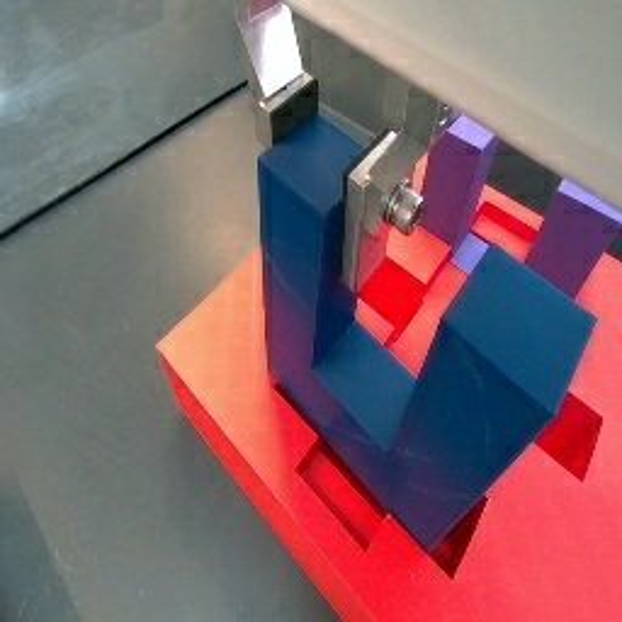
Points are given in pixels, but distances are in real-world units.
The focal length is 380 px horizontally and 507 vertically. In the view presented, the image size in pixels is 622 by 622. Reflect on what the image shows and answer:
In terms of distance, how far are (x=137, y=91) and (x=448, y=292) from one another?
348 mm

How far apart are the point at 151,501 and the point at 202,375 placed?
0.072m

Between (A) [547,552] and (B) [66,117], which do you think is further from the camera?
(B) [66,117]

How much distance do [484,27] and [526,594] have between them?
162mm

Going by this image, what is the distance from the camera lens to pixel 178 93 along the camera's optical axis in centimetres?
41.7

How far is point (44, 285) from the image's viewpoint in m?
0.305

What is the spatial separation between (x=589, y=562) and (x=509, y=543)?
0.032 m

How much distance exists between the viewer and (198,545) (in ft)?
0.692

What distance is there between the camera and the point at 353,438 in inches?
6.60

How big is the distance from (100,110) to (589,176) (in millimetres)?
422

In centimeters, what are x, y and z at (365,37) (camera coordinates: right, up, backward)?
(1.3, 4.3, -7.9)

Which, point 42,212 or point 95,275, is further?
point 42,212

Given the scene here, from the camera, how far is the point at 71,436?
24.2 centimetres

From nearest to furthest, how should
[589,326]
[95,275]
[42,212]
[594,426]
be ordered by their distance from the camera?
[589,326], [594,426], [95,275], [42,212]

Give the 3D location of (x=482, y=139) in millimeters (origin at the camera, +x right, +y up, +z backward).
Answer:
(101, 72, -213)

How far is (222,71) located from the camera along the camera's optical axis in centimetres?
44.7

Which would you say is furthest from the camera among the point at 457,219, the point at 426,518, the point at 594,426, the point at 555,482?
the point at 457,219

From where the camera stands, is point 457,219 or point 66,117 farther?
point 66,117

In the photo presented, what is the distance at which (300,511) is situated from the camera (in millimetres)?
168

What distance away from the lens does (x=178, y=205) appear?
0.354m

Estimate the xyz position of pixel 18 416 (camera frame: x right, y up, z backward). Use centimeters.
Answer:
(-19.0, -5.3, -24.9)

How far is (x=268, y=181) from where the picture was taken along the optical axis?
0.130m

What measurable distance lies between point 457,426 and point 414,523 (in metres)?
0.060
